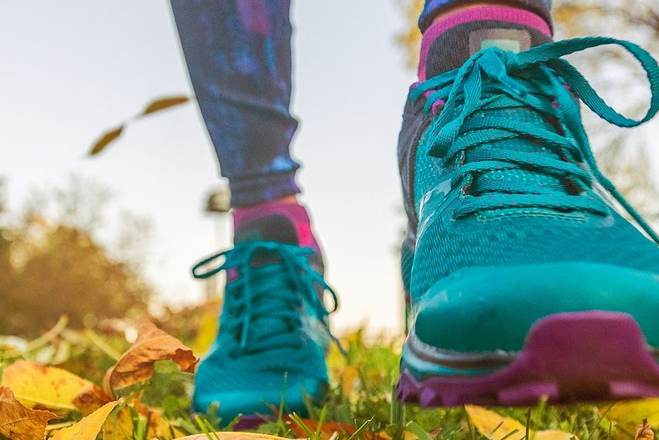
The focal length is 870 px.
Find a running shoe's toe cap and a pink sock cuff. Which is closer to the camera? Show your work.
Running shoe's toe cap: pixel (550, 294), depth ≈ 28.5 cm
Pink sock cuff: pixel (479, 17), depth ≈ 36.9 cm
Comparison: 28.5 < 36.9
Closer to the camera: running shoe's toe cap
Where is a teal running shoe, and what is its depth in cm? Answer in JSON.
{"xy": [534, 246], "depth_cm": 30.3}
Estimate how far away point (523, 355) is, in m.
0.282
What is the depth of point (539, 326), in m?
0.281
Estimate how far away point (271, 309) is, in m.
0.458
